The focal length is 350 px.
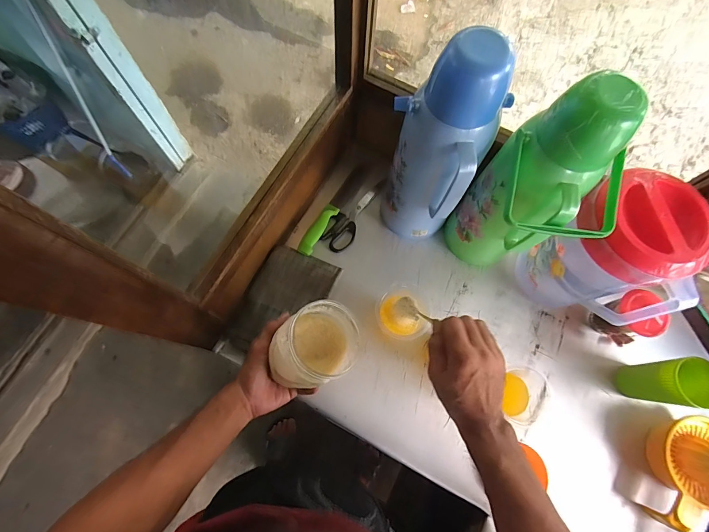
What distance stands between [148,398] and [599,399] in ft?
5.115

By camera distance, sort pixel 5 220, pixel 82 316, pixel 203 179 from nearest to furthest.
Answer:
pixel 5 220 < pixel 82 316 < pixel 203 179

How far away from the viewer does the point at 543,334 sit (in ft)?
2.195

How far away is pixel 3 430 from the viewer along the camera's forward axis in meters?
1.339

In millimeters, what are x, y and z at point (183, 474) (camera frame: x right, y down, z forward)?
(-205, 250, 417)

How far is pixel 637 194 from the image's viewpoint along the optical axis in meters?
0.465

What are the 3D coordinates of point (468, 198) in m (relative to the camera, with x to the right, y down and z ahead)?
(0.198, -0.117, 0.604)

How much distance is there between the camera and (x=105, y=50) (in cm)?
115.2

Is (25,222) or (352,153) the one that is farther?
(352,153)

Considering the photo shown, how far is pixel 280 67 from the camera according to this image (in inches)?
82.26

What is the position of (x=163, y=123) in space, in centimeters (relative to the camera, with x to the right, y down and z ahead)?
(-82.5, -61.8, 151.0)

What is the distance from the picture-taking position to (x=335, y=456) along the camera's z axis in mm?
1302

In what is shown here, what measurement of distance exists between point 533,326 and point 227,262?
0.569 m

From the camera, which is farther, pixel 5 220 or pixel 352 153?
pixel 352 153

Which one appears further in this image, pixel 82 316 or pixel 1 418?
pixel 1 418

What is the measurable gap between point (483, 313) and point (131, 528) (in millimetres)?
603

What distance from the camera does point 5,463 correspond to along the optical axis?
132.8 centimetres

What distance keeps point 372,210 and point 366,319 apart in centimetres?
23.5

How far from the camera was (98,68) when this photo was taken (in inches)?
47.27

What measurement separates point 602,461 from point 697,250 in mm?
395

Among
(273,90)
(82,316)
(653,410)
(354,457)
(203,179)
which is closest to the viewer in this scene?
(82,316)

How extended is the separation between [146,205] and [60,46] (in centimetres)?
68.7

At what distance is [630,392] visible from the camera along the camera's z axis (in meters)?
0.634
